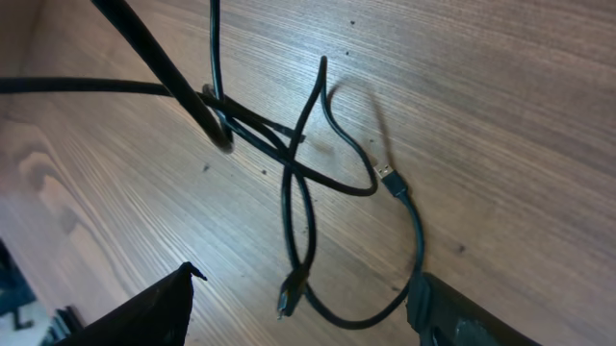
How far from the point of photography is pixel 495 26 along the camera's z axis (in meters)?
0.24

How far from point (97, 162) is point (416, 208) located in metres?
0.46

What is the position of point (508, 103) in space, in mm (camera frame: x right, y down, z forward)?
(156, -53, 237)

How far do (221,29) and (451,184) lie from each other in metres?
0.31

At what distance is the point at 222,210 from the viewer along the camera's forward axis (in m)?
0.36

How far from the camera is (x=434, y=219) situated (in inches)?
10.07

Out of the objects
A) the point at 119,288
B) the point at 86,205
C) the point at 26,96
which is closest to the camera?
the point at 119,288

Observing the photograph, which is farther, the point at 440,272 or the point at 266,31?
the point at 266,31

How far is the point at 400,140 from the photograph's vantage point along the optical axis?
0.27 meters

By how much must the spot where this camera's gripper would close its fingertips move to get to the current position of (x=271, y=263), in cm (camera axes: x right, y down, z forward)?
(-3.4, 6.0, 22.8)

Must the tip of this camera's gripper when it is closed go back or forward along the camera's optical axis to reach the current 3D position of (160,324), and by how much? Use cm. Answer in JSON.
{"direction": "back", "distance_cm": 2.0}

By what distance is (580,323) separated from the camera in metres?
0.21

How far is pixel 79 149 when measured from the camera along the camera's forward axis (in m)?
0.49

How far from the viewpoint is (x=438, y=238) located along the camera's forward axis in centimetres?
25.4

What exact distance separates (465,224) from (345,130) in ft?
0.43

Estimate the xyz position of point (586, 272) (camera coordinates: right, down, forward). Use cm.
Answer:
(19.2, 6.9, 21.1)

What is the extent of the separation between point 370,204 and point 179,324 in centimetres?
21.7

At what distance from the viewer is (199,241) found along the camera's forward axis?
36.9 centimetres

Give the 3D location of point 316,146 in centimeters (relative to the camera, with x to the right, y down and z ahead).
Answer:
(1.1, -2.5, 30.8)

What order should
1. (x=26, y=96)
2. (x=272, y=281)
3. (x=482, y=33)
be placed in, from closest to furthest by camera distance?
(x=482, y=33) < (x=272, y=281) < (x=26, y=96)

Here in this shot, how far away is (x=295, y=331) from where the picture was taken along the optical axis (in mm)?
306

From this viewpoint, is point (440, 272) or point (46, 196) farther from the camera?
point (46, 196)

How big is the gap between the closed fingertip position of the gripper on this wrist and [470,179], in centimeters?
20.2

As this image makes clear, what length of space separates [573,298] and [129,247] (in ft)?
1.56

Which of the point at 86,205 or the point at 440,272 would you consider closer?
the point at 440,272

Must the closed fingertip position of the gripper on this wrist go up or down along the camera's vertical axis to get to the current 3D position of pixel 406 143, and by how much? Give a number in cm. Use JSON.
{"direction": "up", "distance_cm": 5.9}

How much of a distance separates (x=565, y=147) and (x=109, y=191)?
52.9cm
